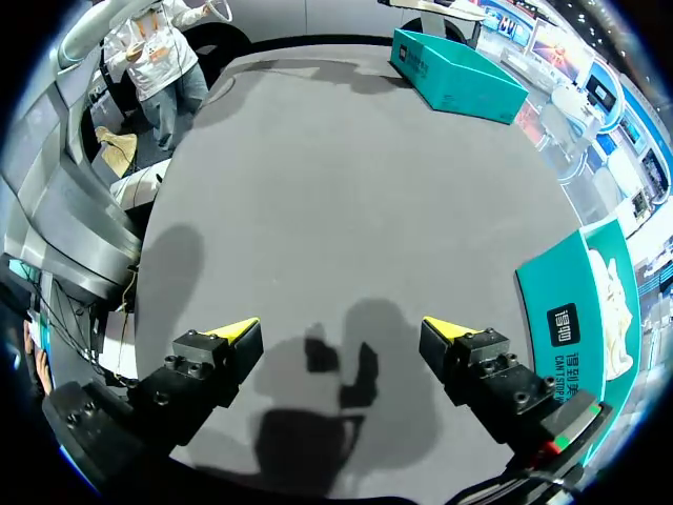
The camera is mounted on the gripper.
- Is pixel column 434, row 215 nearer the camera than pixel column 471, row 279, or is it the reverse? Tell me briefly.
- Pixel column 471, row 279 is in front.
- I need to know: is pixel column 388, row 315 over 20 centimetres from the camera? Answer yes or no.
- Yes.
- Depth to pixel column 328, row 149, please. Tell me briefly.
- Roughly 36.2 centimetres.
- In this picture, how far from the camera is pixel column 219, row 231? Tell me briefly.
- The camera is 29.2 centimetres from pixel column 219, row 231.
